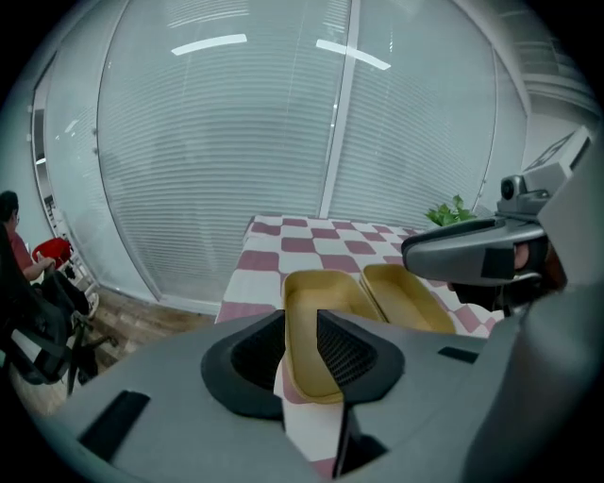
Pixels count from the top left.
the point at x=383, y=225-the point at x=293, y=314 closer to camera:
point at x=293, y=314
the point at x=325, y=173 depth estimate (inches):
18.2
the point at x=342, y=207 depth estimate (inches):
21.8
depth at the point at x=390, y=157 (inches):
18.0
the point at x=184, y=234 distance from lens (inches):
20.2
